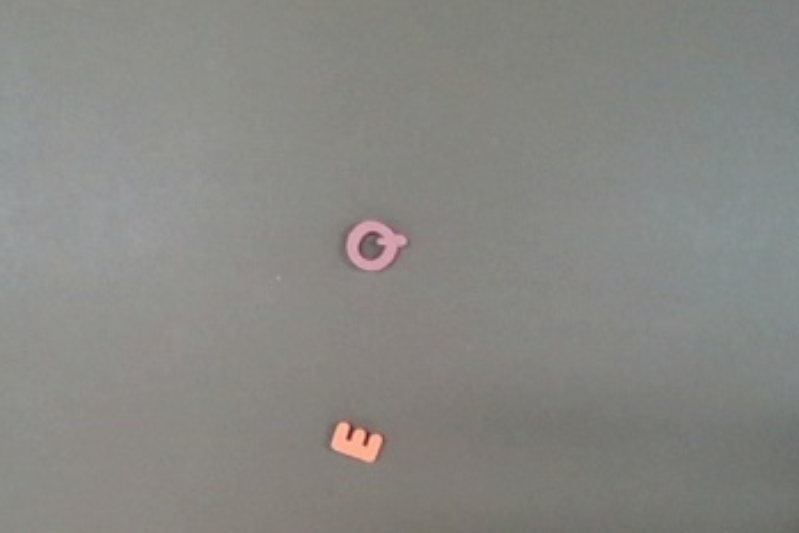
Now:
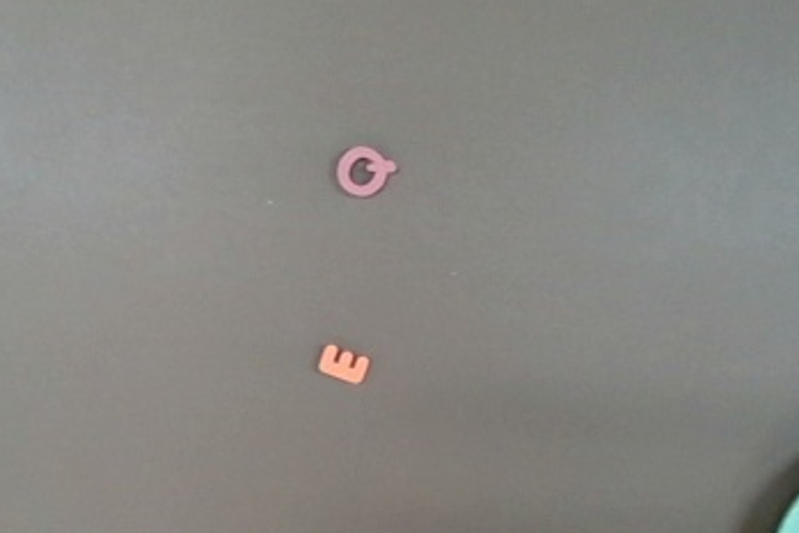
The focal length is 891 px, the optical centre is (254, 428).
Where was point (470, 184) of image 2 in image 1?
[484, 256]
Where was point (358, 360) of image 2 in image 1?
[371, 438]
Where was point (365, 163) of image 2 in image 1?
[374, 237]
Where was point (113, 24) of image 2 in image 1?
[117, 102]
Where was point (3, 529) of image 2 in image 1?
out of view
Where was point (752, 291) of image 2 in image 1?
[784, 362]
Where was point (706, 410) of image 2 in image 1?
[739, 486]
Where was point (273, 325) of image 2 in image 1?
[283, 403]
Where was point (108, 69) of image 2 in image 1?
[113, 148]
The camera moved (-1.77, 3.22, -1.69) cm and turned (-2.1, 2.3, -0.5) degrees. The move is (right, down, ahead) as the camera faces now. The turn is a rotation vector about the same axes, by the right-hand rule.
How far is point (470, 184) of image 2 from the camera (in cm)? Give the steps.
Match in image 1: (484, 256)
Lens distortion: small
Without the rotation = (484, 256) rotated by (2.1, -2.3, 0.5) degrees = (449, 226)
Parallax in y = 226 - 184 = 42 px
Pixels from centre = 226 - 428 = -202 px
Depth = (focal length * move down - pixels from centre * move ahead) / parallax = (891 * 3.22 - (-202) * (-1.69)) / 42 = (2869.02 - 341.38) / 42 = 2527.64 / 42 = 60.2 cm
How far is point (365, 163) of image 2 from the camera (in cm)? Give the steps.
Match in image 1: (374, 237)
Lens distortion: small
Without the rotation = (374, 237) rotated by (2.1, -2.3, 0.5) degrees = (340, 204)
Parallax in y = 204 - 163 = 41 px
Pixels from centre = 204 - 428 = -224 px
Depth = (focal length * move down - pixels from centre * move ahead) / parallax = (891 * 3.22 - (-224) * (-1.69)) / 41 = (2869.02 - 378.56) / 41 = 2490.46 / 41 = 60.7 cm
